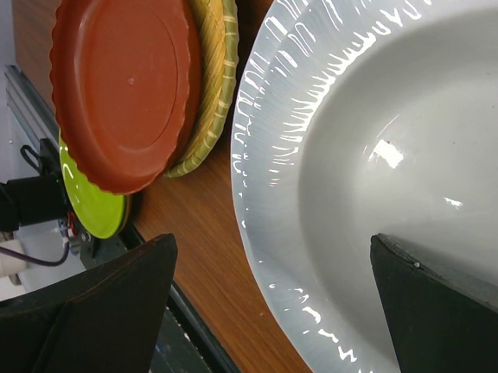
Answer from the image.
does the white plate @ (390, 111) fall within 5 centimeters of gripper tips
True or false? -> false
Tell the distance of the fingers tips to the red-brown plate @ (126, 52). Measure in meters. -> approx. 0.207 meters
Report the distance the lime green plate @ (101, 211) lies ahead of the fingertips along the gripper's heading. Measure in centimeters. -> approx. 14.3 centimeters
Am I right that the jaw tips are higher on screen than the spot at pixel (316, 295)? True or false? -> true
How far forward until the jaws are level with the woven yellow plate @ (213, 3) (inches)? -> approx. 5.0 inches
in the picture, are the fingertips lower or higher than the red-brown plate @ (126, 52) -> lower
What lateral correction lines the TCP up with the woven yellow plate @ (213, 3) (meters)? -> left by 0.034 meters
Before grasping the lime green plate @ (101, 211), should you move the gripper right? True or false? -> false
